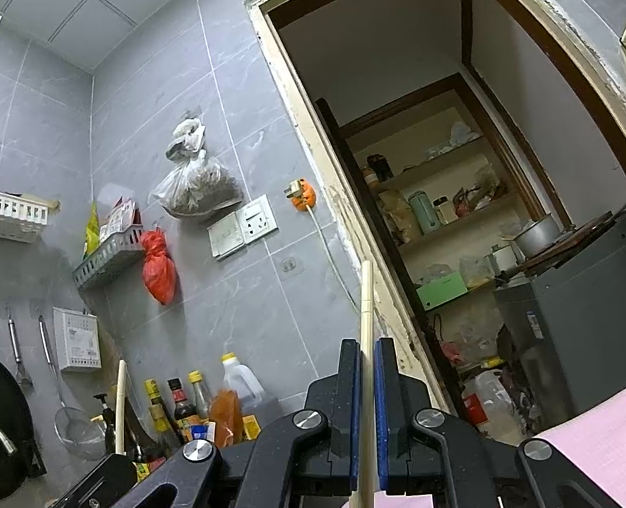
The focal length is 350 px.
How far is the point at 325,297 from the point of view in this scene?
2.326 ft

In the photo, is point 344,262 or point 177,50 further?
point 177,50

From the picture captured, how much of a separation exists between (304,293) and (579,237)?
2.893ft

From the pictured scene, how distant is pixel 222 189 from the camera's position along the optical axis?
0.763m

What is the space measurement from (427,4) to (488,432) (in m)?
2.000

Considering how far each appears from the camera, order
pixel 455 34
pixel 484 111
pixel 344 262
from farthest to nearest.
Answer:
pixel 484 111 > pixel 455 34 > pixel 344 262

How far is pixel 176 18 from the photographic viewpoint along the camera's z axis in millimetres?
1043

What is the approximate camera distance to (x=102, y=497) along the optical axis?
11.0 cm

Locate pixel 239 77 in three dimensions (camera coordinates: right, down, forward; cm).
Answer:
(-21.4, -48.2, 86.7)

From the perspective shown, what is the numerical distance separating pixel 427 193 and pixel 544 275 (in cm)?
122.4

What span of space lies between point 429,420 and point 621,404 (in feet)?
1.203

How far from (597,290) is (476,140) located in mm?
1300

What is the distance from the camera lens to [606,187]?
94.7 centimetres

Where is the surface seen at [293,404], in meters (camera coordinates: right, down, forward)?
(-0.048, 0.319, 0.704)

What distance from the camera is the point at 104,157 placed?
1056 mm

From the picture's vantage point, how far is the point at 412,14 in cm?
136.0

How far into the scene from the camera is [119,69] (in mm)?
1126

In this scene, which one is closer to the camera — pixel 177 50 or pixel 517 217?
pixel 177 50

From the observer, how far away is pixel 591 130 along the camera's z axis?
2.906 ft

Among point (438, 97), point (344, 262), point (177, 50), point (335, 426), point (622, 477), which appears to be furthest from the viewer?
point (438, 97)

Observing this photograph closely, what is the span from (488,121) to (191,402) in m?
1.981

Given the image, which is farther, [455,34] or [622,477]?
[455,34]

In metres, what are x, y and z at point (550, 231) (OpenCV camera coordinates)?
(0.897, -0.090, 1.119)
